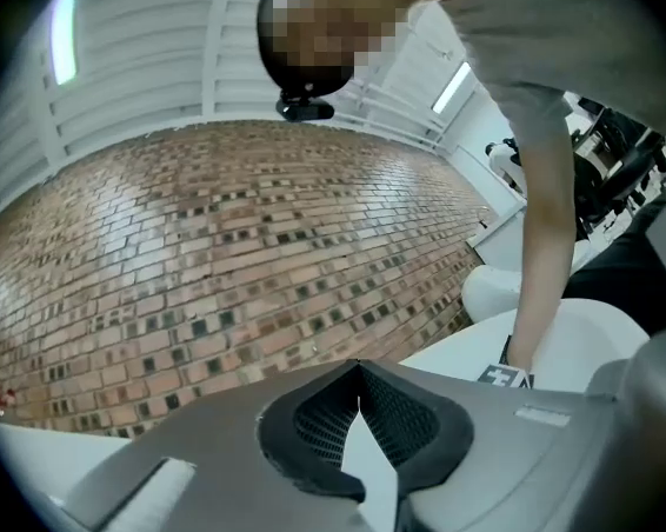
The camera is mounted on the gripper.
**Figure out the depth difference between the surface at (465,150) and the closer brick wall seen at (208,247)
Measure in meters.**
Approx. 1.575 meters.

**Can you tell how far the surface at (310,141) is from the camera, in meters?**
Approx. 1.222 meters.

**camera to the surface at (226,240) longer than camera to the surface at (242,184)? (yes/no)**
No.

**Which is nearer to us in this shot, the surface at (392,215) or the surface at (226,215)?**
The surface at (226,215).

